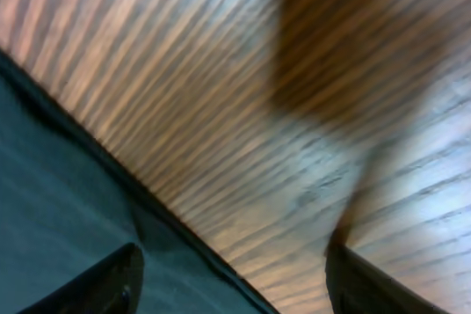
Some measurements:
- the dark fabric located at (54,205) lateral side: left
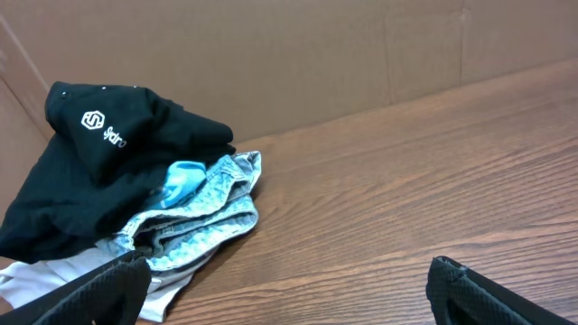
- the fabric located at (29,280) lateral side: left
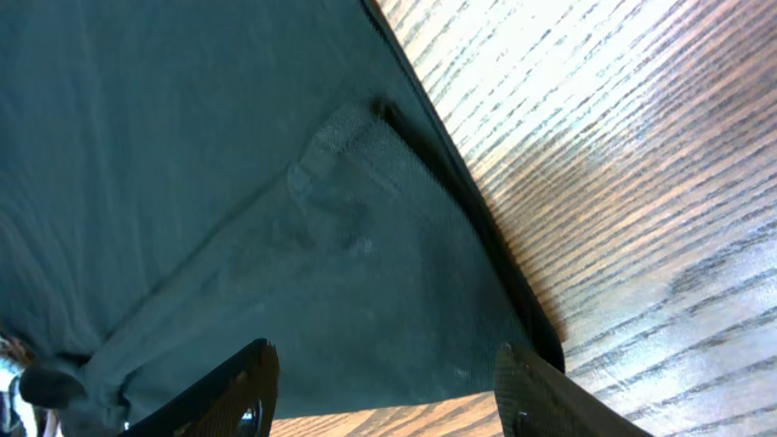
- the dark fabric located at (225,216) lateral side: left
